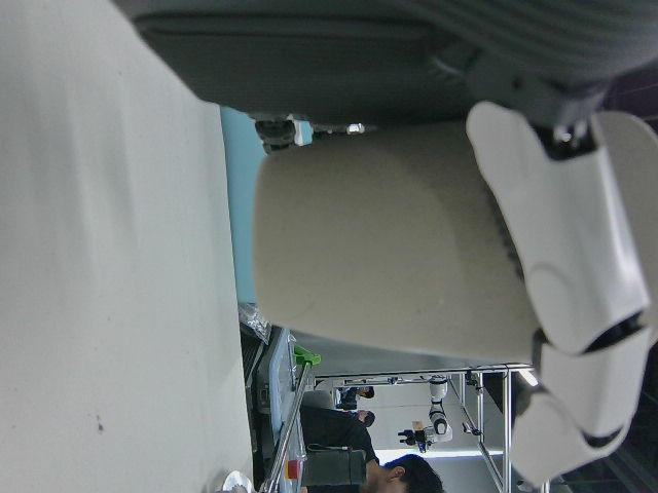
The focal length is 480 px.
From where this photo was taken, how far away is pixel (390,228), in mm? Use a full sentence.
From where the picture was taken, pixel (390,228) is about 106 mm away.

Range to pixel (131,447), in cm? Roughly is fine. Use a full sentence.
The distance from the camera to pixel (131,447) is 29 cm.

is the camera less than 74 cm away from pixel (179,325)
yes

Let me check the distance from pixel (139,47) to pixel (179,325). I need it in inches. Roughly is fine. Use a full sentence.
Pixel (139,47) and pixel (179,325) are 8 in apart.

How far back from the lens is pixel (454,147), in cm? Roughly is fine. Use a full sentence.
Seen from the camera, pixel (454,147) lies at a depth of 11 cm.

